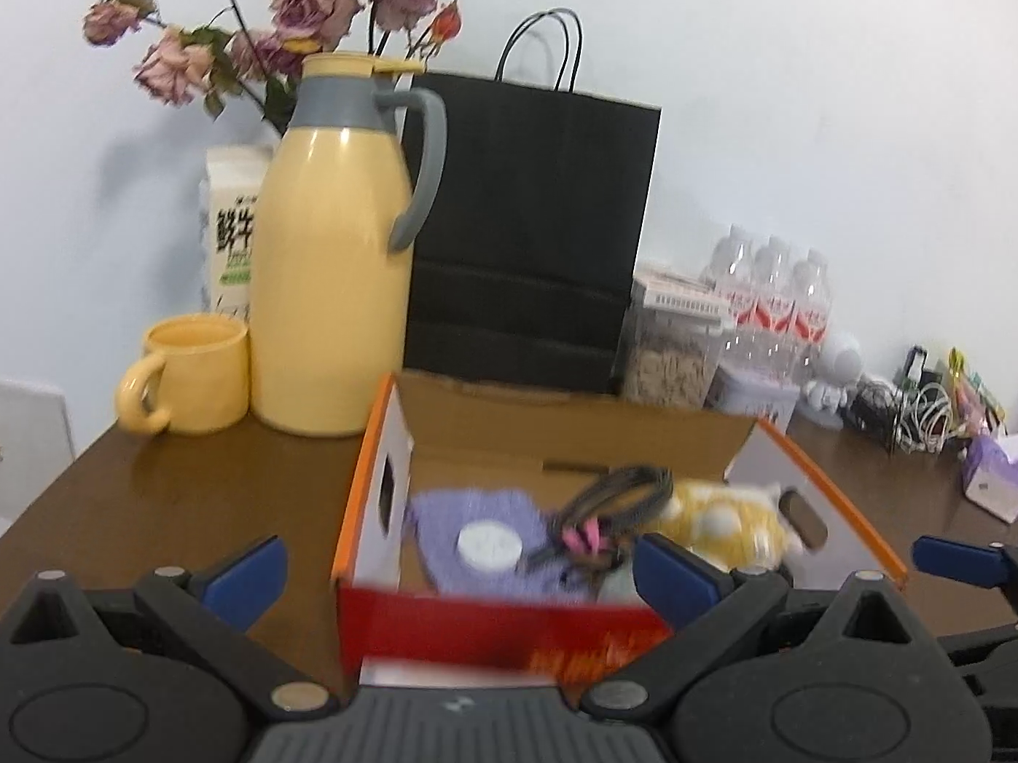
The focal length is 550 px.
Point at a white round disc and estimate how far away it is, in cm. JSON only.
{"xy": [488, 542], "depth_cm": 33.6}
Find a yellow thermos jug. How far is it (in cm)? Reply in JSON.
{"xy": [334, 268], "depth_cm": 39.7}
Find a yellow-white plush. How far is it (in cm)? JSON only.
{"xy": [727, 519], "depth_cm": 27.9}
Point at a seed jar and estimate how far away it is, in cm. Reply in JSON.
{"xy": [672, 355], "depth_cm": 55.5}
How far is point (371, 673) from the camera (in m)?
0.202
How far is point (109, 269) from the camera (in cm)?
65.4
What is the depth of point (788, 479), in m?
0.377
